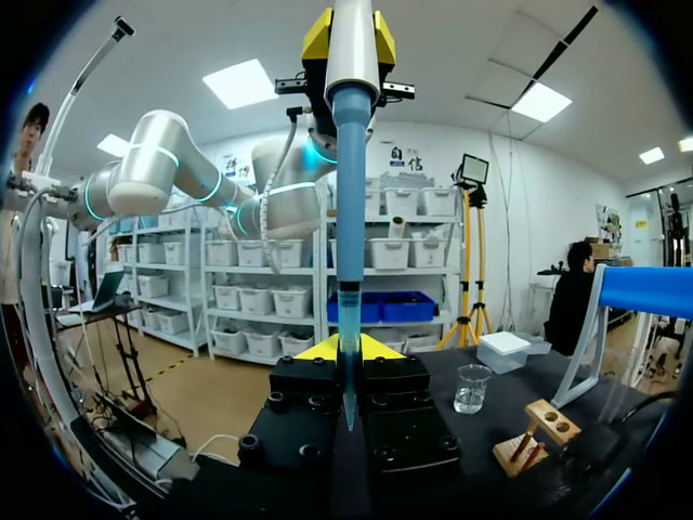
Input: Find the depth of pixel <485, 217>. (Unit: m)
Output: roughly 2.22 metres
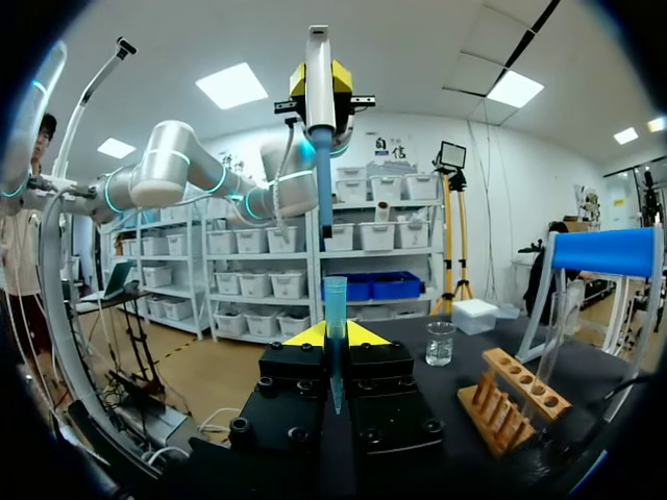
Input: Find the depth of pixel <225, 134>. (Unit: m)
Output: roughly 2.55 metres
